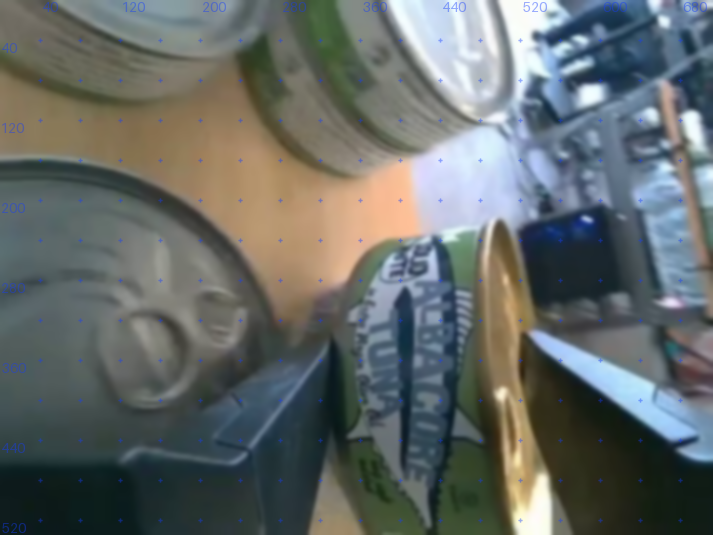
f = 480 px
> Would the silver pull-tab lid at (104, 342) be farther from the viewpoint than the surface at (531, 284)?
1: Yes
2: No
2
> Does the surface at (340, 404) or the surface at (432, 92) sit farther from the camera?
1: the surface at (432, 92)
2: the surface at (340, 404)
1
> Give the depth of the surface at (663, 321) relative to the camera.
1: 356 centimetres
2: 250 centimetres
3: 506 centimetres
2
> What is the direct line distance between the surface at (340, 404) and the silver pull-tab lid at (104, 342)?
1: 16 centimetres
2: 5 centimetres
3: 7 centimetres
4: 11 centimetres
2
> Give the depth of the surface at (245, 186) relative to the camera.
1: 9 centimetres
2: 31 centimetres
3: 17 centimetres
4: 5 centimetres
3
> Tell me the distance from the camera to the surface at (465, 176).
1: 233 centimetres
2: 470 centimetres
1
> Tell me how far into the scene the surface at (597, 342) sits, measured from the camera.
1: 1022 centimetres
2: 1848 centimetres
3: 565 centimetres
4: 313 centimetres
4
